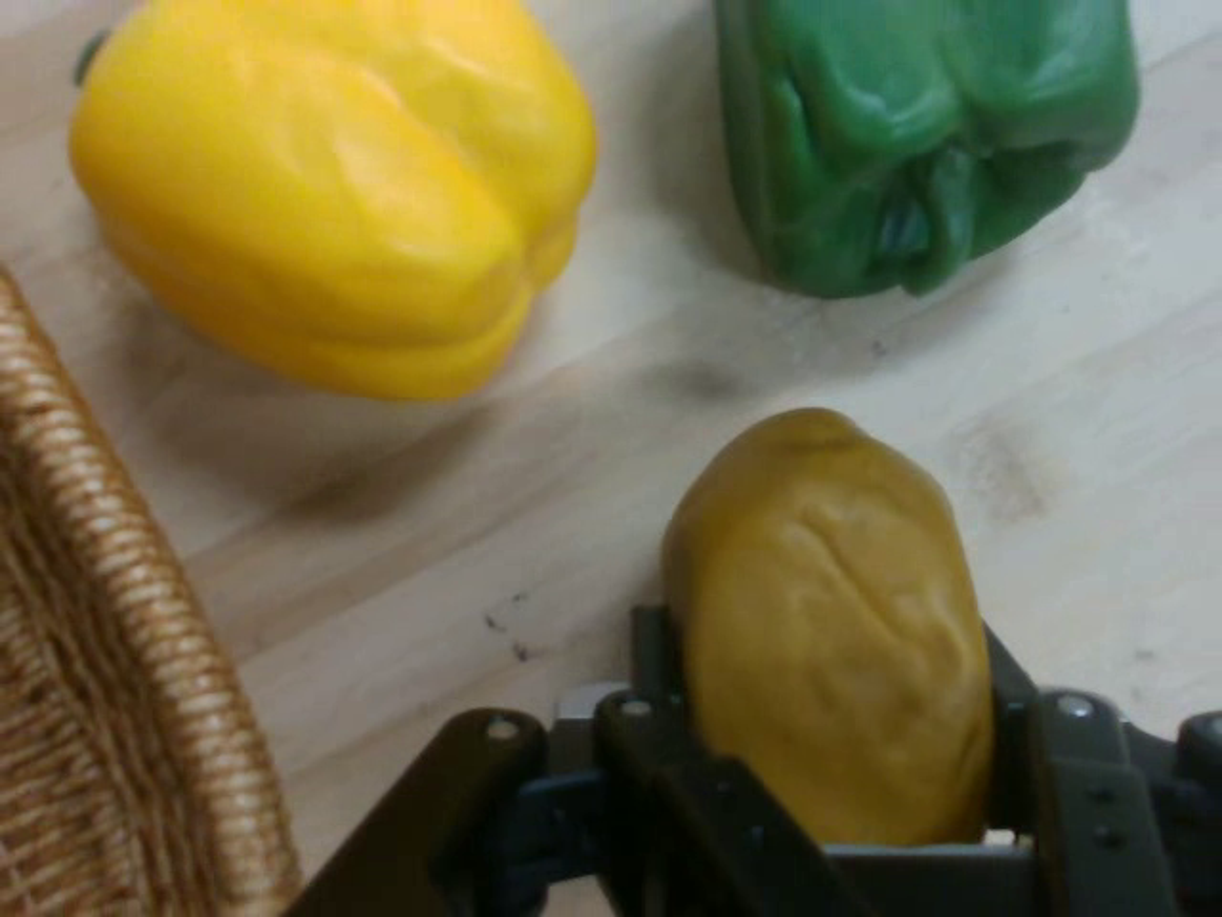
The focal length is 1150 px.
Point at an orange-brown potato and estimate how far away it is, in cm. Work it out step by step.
Position in the image: (831, 610)
Opposite edges: (681, 670), (976, 605)
Span in pixels = √((976 - 681)² + (670 - 605)²) = 302 px
Actual span ≈ 4.0 cm
Distance = focal length · actual span / span in pixels = 1150 · 4.0 / 302 = 15.2 cm
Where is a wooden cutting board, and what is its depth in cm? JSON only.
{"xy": [573, 518], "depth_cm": 22.9}
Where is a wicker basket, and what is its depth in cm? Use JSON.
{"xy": [98, 726], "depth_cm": 21.5}
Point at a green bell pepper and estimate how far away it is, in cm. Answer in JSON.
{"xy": [928, 125], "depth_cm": 17.9}
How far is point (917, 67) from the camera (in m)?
0.178
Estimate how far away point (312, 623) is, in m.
0.227
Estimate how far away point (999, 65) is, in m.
0.177
